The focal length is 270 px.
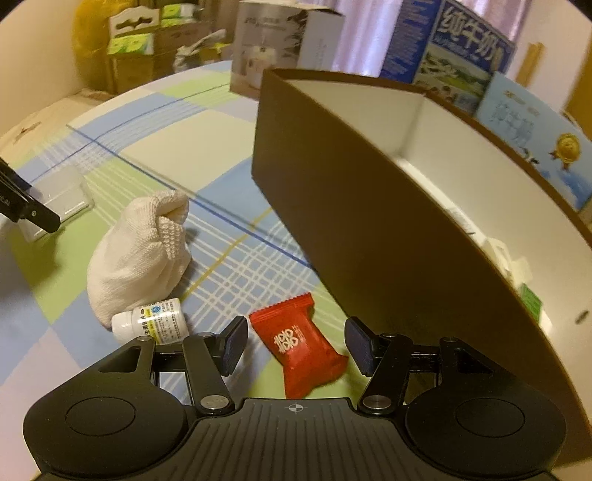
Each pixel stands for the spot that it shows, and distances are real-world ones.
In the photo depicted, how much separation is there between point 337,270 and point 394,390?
0.132m

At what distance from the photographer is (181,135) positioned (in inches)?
12.48

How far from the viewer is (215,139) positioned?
32.0 cm

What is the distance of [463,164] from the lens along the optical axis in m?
0.295

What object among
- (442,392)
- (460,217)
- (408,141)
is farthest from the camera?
(408,141)

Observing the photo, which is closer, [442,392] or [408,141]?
[442,392]

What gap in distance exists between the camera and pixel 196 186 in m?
0.260

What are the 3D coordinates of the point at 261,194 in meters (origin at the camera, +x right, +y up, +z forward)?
(-0.034, 0.061, 0.267)

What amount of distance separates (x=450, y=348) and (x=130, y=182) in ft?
0.999

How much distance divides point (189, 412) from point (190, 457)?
17mm

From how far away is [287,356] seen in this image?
15.6 centimetres

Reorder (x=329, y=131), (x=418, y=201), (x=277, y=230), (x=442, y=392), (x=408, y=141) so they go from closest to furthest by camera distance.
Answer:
1. (x=442, y=392)
2. (x=418, y=201)
3. (x=329, y=131)
4. (x=277, y=230)
5. (x=408, y=141)

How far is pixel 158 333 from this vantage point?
0.145 m

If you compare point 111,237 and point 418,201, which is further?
point 111,237

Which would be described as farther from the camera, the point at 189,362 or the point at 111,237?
the point at 111,237

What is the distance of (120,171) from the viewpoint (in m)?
0.257

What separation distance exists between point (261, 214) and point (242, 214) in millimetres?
17

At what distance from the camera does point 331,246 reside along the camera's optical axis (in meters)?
0.189

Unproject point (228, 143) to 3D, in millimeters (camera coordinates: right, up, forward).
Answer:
(-83, 140, 317)

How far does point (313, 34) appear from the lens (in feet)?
1.023

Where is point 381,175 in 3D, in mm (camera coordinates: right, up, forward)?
(42, 39, 127)

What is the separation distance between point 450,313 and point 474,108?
49.9cm
